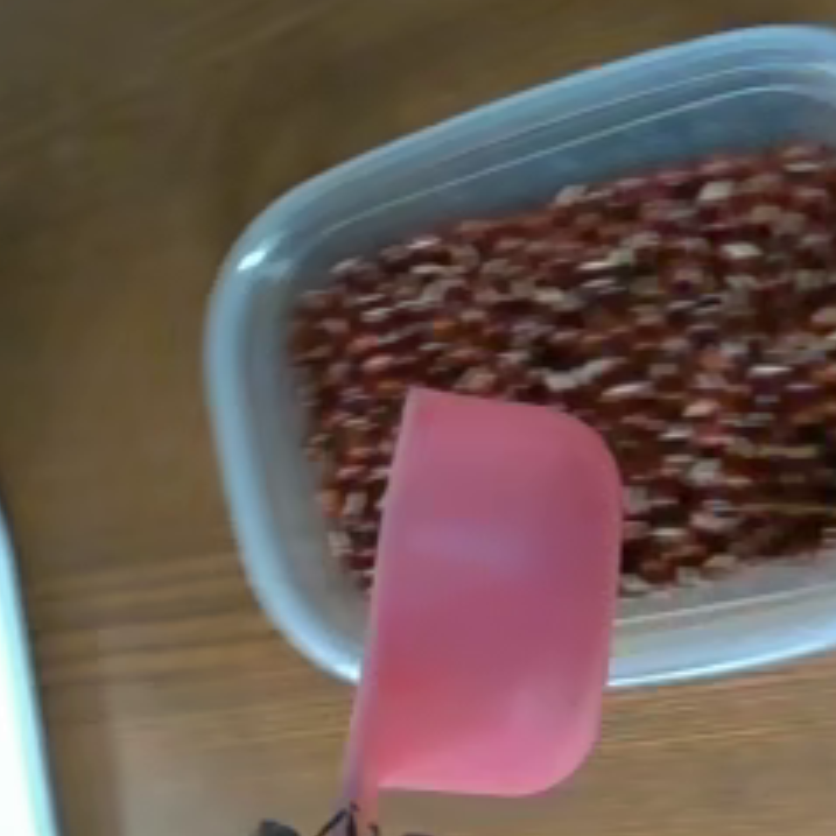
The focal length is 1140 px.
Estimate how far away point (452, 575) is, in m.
0.11
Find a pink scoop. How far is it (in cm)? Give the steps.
Location: (498, 540)
Edges: (373, 600), (609, 634)
Size in the image = √((609 - 373)² + (634 - 600)²) = 238 px
Physical size ≈ 2.4 cm
Depth = focal length · physical size / size in the image = 1140 · 2.4 / 238 = 11.5 cm
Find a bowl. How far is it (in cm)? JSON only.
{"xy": [732, 92], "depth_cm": 22.1}
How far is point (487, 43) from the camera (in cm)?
30.6
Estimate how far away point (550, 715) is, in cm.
11.2
